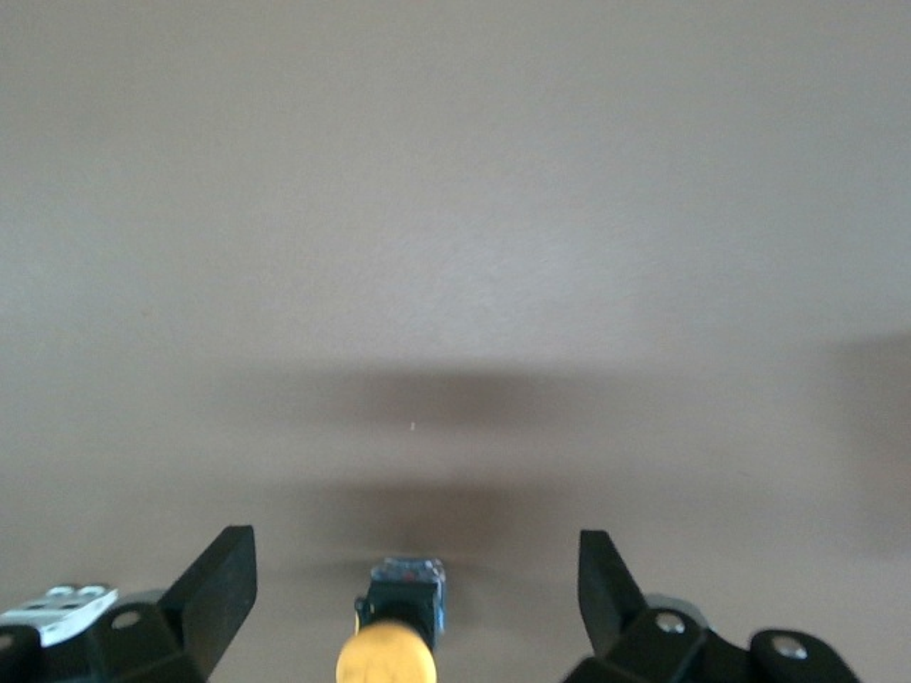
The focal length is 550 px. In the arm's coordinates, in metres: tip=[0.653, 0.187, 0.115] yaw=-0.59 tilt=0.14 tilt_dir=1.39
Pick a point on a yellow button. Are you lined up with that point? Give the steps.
Yellow button: pixel (385, 653)
Spot straight below the gripper: (448, 462)
Error right in the picture ≈ -0.020 m
Error up in the picture ≈ -0.058 m
Picture right, in the arm's axes = (cos(yaw), sin(yaw)) = (cos(-0.59), sin(-0.59)) = (0.831, -0.556)
Picture up, in the arm's axes = (-sin(yaw), cos(yaw)) = (0.556, 0.831)
Move = error right × picture right + error up × picture up = -0.020 × (0.831, -0.556) + (-0.058) × (0.556, 0.831) = (-0.049, -0.037) m
Target = tip + move = (0.653, 0.187) + (-0.049, -0.037) = (0.604, 0.150) m
Length of the move = √((-0.049)² + (-0.037)²) = 0.061 m
Lined up (within 0.02 m)? 0.061 ≥ 0.02, so no
